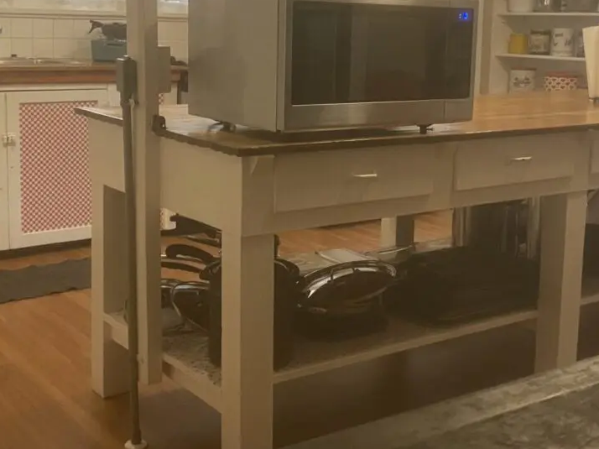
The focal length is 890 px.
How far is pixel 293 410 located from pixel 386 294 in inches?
16.8

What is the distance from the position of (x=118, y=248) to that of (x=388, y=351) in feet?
2.72

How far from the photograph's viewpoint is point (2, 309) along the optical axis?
11.3 feet

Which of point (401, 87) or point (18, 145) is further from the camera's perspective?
point (18, 145)

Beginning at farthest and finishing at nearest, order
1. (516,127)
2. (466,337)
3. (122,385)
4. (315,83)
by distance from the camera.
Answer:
(466,337)
(122,385)
(516,127)
(315,83)

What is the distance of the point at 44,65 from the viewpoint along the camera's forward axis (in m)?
4.07

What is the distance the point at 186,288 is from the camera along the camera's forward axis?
244 cm

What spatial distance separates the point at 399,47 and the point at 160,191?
688mm

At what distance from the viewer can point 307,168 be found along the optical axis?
1915 millimetres

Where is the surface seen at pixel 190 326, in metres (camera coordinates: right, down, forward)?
(-0.29, 0.27, 2.46)

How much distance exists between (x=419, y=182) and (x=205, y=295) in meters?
0.66

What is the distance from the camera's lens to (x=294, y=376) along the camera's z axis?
2105 mm

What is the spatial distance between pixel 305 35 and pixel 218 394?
859 millimetres

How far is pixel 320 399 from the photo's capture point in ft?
8.78

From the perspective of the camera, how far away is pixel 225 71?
200cm

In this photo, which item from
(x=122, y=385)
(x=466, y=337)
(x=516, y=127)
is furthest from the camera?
(x=466, y=337)

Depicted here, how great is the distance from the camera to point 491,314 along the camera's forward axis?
2.48 m

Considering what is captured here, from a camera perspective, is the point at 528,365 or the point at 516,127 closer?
the point at 516,127

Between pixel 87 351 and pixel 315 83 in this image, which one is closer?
pixel 315 83

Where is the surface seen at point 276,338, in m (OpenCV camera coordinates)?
(-0.05, 0.26, 2.09)

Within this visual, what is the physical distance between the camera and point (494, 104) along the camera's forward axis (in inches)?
113

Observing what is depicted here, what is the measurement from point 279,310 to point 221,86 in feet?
1.75

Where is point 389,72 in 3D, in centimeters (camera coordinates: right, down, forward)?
(21, -35, 201)
